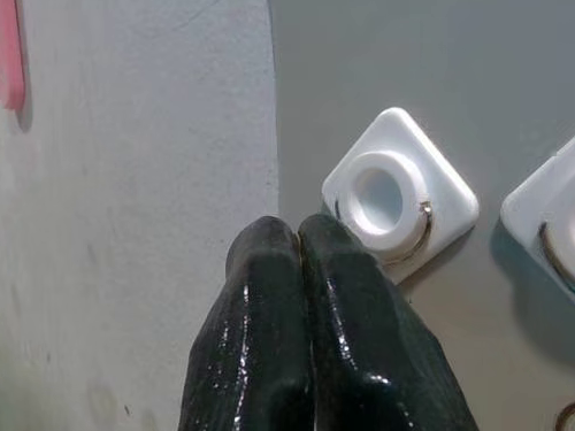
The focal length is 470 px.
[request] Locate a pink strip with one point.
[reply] 1,16
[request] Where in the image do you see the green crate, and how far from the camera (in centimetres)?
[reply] I can't see the green crate here.
